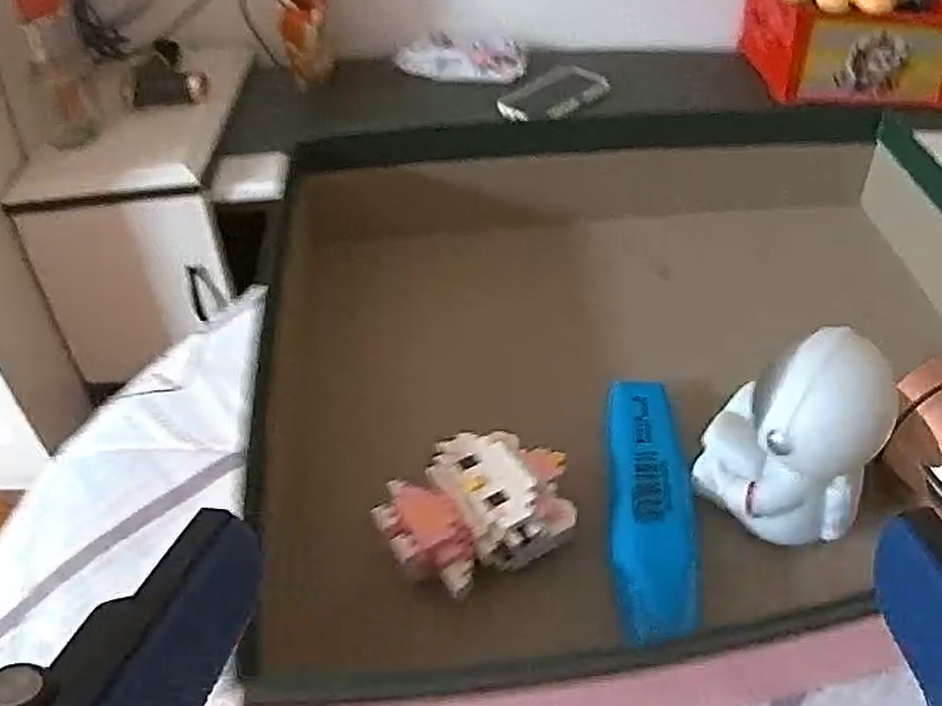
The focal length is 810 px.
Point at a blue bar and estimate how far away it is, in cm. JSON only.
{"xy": [652, 506], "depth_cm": 23.5}
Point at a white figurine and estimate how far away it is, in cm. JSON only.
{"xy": [798, 435], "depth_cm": 21.0}
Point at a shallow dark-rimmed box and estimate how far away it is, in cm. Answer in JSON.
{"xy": [528, 687], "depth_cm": 16.3}
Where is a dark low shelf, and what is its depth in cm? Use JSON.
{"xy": [659, 86], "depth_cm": 116.9}
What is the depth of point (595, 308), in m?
0.324
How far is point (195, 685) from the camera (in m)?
0.084
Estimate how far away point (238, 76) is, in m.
1.086
